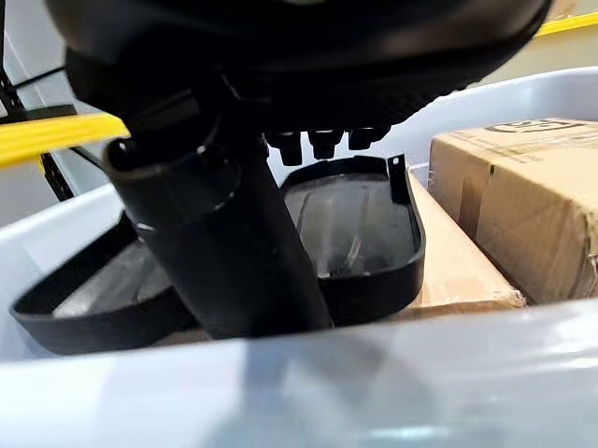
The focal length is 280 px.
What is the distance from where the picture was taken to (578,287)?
4.60 inches

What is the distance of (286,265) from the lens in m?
0.068

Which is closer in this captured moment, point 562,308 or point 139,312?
point 562,308

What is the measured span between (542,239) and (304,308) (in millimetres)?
134

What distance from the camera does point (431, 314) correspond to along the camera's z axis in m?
0.120

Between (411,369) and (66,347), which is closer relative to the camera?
(411,369)

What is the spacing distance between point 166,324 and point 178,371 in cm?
7.1

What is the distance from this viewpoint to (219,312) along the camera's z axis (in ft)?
0.230

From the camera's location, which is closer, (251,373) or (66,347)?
(251,373)

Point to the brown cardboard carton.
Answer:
[523, 201]

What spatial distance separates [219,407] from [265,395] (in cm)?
1.2

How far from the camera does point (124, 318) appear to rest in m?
0.135

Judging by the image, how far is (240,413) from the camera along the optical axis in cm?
6.4

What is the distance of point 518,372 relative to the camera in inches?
2.40

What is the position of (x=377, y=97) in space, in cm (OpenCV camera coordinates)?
(1.6, -2.7, 5.6)

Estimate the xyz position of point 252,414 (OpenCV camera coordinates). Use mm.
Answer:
(-10, 40, 62)

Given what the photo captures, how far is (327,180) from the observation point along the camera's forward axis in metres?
0.281
